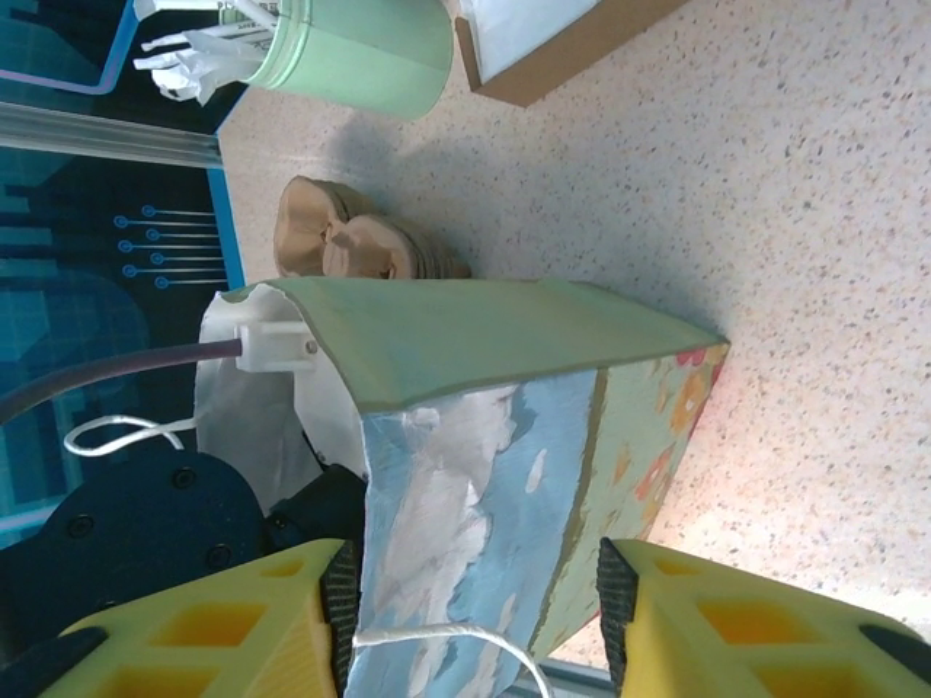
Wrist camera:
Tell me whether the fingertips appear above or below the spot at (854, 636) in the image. Above
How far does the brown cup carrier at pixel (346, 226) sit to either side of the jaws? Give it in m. Left: 0.105 m
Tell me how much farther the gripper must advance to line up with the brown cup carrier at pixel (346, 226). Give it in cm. 41.1 cm
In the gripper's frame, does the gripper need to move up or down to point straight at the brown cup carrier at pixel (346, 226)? Down
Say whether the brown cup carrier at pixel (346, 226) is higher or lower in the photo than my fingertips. Higher
